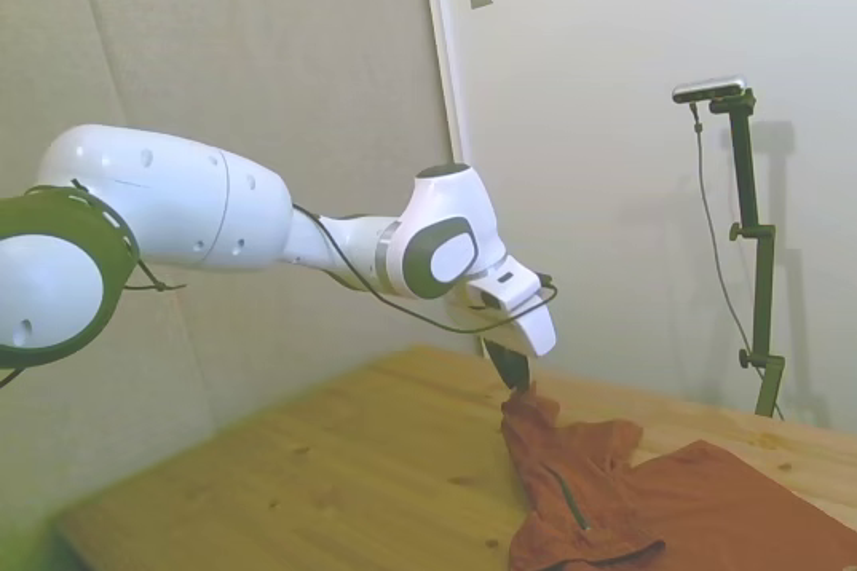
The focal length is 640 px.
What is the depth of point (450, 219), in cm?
73.4
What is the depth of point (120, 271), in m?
0.42
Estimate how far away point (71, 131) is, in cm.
47.0
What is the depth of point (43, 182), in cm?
46.2
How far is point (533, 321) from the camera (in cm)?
79.1
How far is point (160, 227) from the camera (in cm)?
48.6
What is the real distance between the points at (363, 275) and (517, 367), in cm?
26.3
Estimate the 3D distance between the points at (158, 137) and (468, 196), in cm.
34.7
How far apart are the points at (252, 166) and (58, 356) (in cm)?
21.8
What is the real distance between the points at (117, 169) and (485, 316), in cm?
48.9
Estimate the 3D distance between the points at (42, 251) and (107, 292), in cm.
4.5
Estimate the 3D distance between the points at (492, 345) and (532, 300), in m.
0.14
